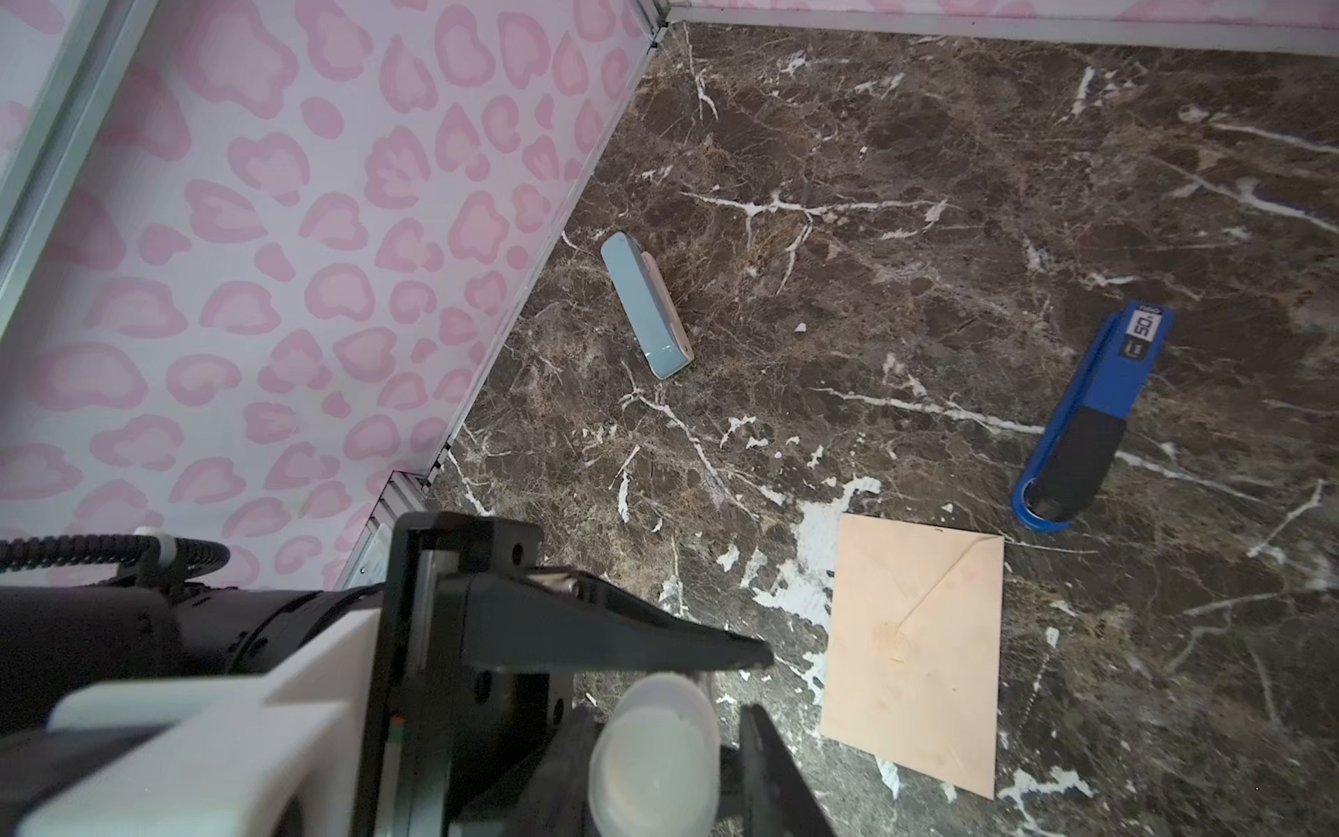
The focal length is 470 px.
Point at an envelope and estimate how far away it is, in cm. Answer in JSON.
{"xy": [921, 653], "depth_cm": 34.0}
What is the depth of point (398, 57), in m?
0.50
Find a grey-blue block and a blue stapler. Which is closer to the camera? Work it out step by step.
Grey-blue block: pixel (646, 312), depth ≈ 46.8 cm
Blue stapler: pixel (1079, 427), depth ≈ 28.8 cm
Comparison: 28.8 < 46.8
Answer: blue stapler
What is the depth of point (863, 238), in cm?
43.4
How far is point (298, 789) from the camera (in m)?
0.06
